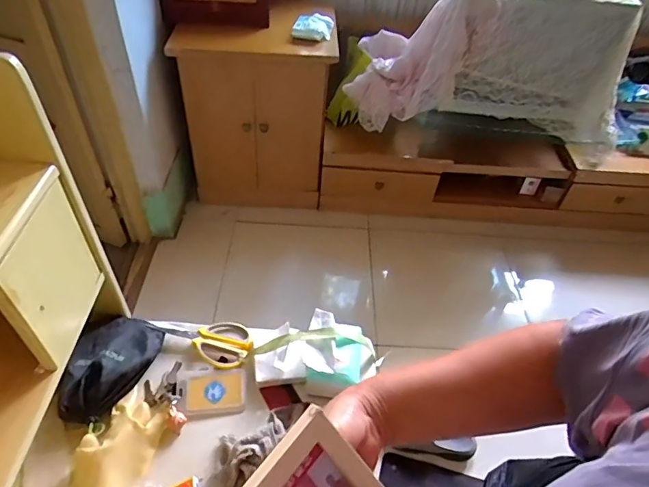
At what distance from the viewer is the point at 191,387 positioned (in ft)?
2.503

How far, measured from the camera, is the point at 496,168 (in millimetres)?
2043

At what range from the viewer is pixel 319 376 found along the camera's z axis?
75.6 centimetres

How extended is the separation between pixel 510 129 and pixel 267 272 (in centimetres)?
131.6

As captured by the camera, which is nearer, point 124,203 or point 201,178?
point 124,203

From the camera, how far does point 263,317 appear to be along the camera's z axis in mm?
2482

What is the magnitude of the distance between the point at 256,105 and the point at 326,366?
1.373 m

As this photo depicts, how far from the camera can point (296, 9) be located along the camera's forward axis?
2270 millimetres

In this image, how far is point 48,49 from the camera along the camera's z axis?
1436 mm

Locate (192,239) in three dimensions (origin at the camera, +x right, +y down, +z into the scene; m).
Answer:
(-0.637, -0.021, 2.214)

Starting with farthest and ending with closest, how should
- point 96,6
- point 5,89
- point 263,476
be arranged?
point 96,6, point 5,89, point 263,476

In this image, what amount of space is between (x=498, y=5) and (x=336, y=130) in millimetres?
820

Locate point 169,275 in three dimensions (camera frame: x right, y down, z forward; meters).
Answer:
(-0.764, 0.161, 2.270)

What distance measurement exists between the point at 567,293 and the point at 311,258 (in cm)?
145.9

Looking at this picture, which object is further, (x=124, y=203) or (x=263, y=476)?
(x=124, y=203)

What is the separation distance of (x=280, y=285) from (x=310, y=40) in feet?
3.931

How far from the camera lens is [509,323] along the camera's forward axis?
8.923ft

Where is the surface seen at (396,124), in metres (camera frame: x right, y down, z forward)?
(0.302, -0.502, 1.931)

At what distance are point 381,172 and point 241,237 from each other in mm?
749

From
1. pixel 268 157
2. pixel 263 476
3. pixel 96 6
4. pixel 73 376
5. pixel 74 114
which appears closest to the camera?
pixel 263 476

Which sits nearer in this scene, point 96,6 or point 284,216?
point 96,6

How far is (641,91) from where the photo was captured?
1986mm

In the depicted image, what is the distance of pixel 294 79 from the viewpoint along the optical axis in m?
1.756
